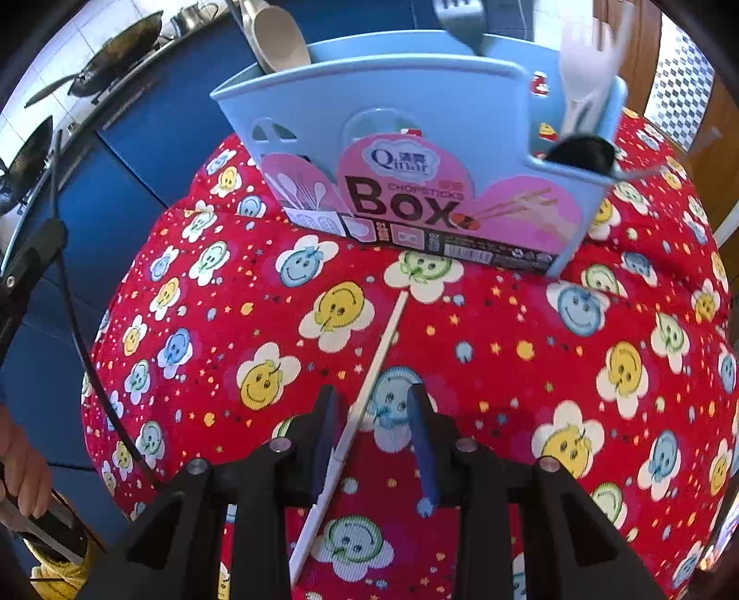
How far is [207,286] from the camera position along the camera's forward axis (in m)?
0.184

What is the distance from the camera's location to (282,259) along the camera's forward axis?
17.3cm

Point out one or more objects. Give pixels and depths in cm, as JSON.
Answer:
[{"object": "box", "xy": [415, 120], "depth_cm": 8.0}, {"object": "white chopstick", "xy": [379, 355], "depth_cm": 13.6}, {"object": "cloth", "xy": [508, 346], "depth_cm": 12.3}]

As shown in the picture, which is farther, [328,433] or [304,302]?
[304,302]

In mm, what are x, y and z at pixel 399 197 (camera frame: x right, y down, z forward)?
(13, -56, 120)

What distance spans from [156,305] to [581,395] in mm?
302

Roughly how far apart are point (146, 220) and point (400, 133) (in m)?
0.732

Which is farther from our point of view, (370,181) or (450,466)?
(370,181)

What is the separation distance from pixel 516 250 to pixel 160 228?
0.328 m

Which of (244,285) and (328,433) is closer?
(328,433)

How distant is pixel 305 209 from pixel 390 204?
0.060 m

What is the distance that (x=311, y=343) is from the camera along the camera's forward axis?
148 millimetres

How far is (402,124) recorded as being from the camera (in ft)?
0.274

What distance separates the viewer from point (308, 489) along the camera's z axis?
6.6 centimetres

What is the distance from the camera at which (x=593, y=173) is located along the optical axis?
2.73 inches

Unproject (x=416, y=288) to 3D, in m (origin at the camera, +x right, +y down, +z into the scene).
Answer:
(0.024, -0.017, 0.145)

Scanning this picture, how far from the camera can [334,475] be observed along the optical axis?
0.384ft

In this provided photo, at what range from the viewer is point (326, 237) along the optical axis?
17.3 centimetres
